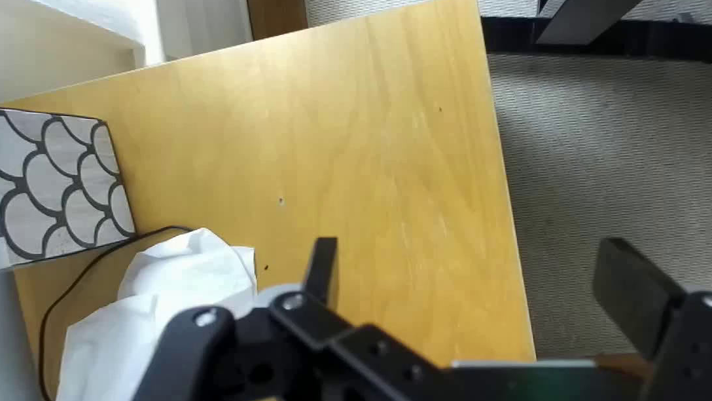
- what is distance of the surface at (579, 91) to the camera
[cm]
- The camera is 105.9 centimeters from the surface at (579, 91).
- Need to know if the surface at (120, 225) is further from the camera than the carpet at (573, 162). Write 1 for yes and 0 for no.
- 0
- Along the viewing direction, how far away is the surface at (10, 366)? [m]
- It's about 0.501 meters away.
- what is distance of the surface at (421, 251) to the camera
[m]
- Approximately 0.408 meters.
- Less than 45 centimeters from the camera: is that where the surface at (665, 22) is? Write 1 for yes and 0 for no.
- 0
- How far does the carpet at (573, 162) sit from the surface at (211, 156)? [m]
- Estimated: 0.896 meters.
